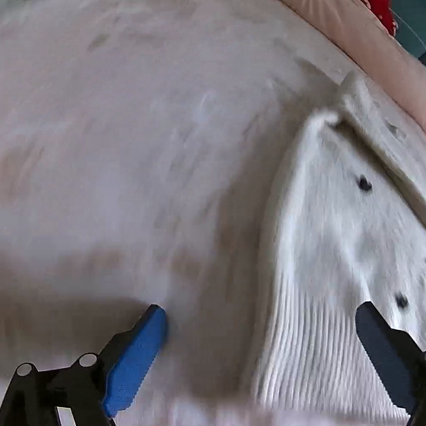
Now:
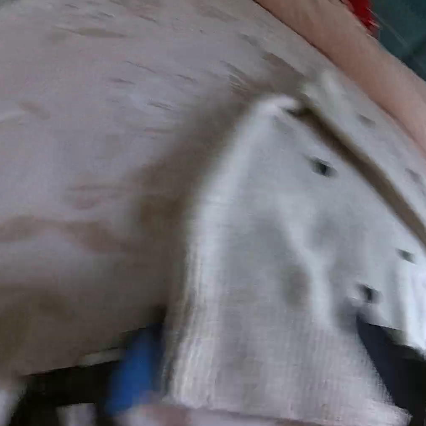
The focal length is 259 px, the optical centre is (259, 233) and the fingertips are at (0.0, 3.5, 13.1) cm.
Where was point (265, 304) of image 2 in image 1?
[331, 314]
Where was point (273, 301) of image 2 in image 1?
[336, 311]
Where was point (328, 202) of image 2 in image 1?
[369, 216]
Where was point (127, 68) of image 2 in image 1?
[180, 79]
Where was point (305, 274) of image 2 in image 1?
[357, 286]
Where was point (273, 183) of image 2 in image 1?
[326, 201]
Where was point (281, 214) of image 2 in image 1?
[334, 231]
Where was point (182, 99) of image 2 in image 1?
[237, 114]
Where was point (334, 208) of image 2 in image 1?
[374, 222]
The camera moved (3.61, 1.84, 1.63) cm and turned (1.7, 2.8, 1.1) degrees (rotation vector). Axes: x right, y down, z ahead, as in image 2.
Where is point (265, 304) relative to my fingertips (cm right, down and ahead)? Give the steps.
In image 1: (331, 314)
Lens distortion: too large to triangulate
Depth ≈ 13.2 cm
Right of the camera ≈ 0.3 cm
Down from the camera ≈ 3.8 cm
Offset = (right, down, depth) − fingertips = (0.3, 3.8, 13.2) − (0.0, 3.5, 13.1) = (0.3, 0.3, 0.1) cm
Is that point where the fingertips would close? yes
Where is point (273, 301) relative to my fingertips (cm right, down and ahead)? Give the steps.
In image 1: (336, 311)
Lens distortion: too large to triangulate
Depth ≈ 13.6 cm
Right of the camera = (x − centre x) × depth / focal length = (273 − 259) × 13.6 / 259 = 0.7 cm
Down from the camera = (y − centre y) × depth / focal length = (301 − 233) × 13.6 / 259 = 3.6 cm
Offset = (right, down, depth) − fingertips = (0.7, 3.6, 13.6) − (0.0, 3.5, 13.1) = (0.7, 0.1, 0.5) cm
Is that point where the fingertips would close? yes
